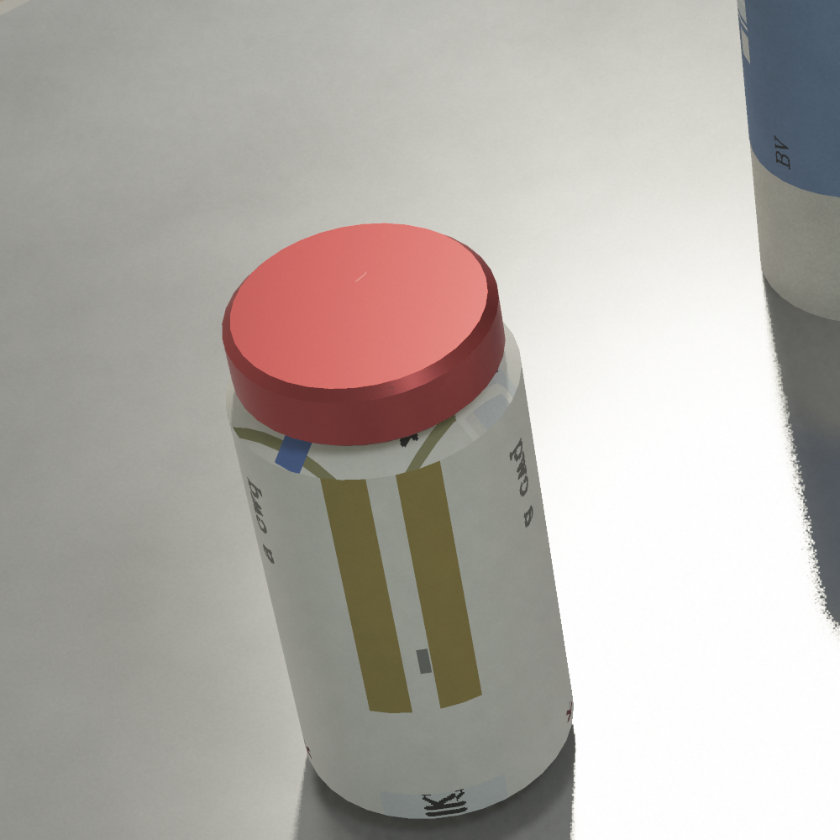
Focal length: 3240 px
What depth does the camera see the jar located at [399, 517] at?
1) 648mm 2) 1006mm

1

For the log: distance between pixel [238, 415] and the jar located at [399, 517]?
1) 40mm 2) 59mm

1

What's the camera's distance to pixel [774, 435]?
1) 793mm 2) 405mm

1

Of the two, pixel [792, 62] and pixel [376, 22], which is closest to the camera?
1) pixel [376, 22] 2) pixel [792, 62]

2

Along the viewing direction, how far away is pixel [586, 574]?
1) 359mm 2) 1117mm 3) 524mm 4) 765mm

4

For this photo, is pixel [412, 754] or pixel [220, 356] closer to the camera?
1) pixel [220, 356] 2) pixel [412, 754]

2

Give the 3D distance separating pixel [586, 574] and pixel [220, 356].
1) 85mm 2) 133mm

2

